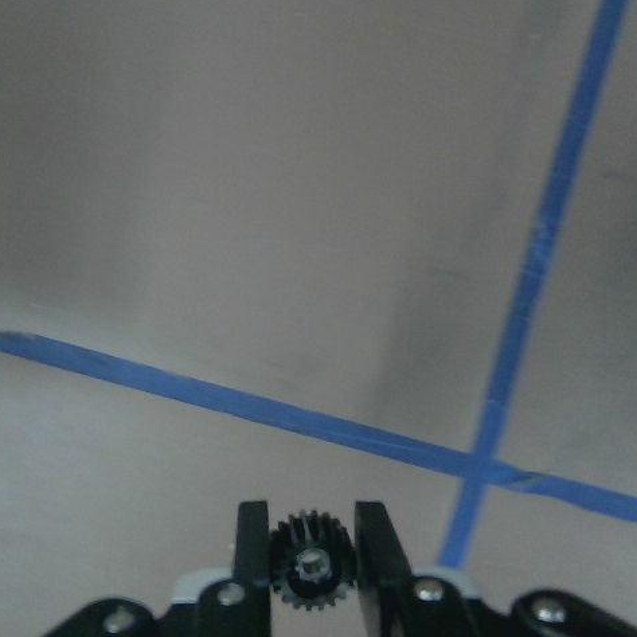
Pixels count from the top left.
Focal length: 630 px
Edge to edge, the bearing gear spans 2 centimetres.
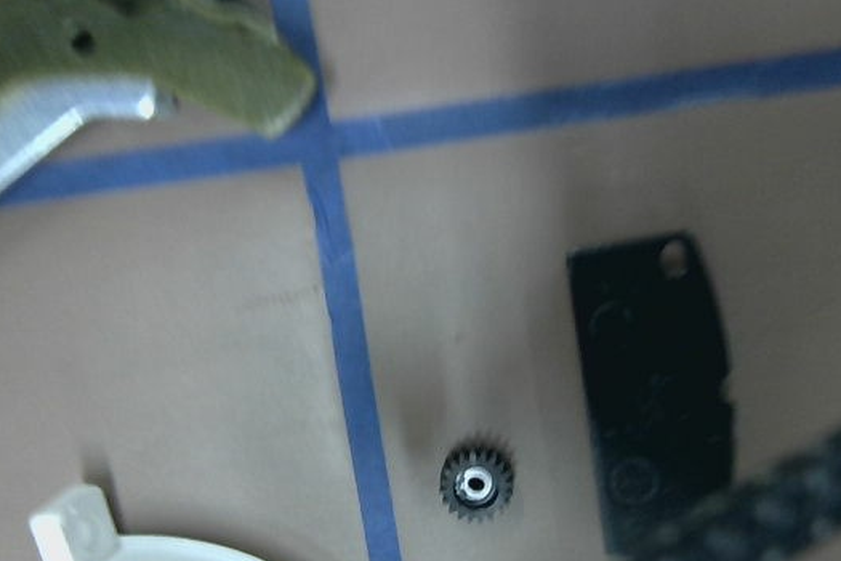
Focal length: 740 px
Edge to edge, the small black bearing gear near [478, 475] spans 2 centimetres.
